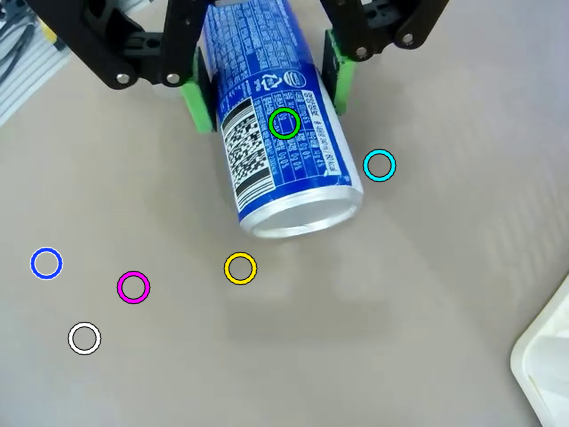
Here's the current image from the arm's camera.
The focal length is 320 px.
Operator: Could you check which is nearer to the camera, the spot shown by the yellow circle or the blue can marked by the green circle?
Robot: the blue can marked by the green circle
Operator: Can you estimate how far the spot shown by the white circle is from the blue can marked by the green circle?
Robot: 6.2 inches
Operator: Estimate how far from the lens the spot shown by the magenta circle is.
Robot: 6.1 inches
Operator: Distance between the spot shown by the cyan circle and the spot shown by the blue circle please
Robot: 8.1 inches
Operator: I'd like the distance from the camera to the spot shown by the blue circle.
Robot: 6.4 inches
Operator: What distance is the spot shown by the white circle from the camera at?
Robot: 5.8 inches
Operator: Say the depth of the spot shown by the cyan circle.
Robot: 6.5 inches
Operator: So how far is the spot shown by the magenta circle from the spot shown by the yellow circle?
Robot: 2.4 inches
